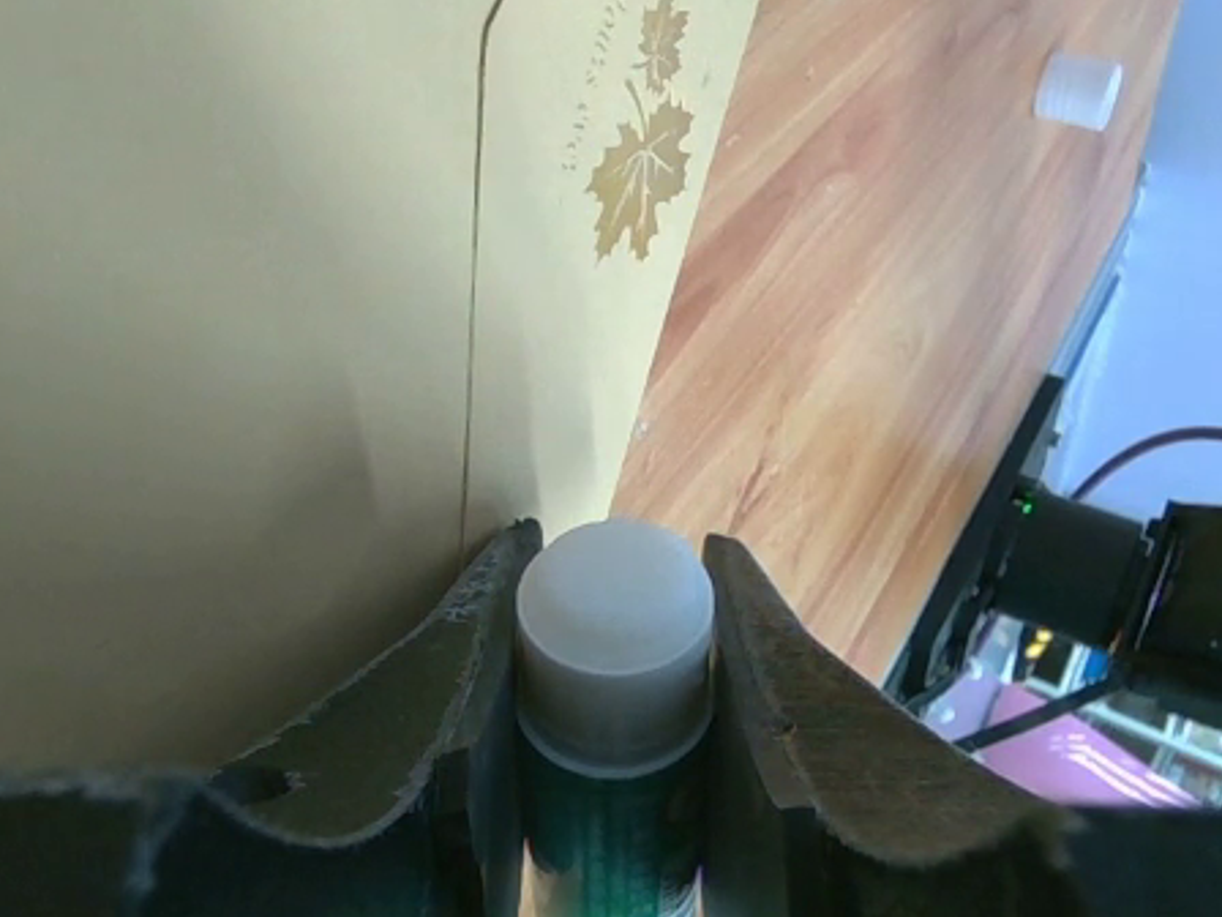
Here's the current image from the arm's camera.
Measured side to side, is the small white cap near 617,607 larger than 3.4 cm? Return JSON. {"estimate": false}
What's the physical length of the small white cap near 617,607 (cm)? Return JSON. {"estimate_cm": 2.3}
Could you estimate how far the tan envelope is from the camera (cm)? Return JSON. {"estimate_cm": 9.8}
